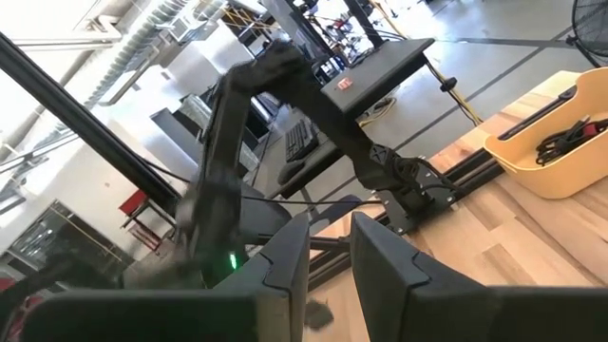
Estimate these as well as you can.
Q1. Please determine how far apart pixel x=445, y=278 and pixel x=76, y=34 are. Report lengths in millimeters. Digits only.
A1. 4437

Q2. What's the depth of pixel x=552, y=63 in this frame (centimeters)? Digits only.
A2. 213.3

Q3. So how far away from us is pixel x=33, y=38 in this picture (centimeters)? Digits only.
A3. 290.9

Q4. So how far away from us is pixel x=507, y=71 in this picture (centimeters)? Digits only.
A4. 243.0

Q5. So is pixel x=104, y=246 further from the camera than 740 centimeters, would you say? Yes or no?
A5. No.

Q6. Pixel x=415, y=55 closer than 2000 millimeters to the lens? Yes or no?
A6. Yes.

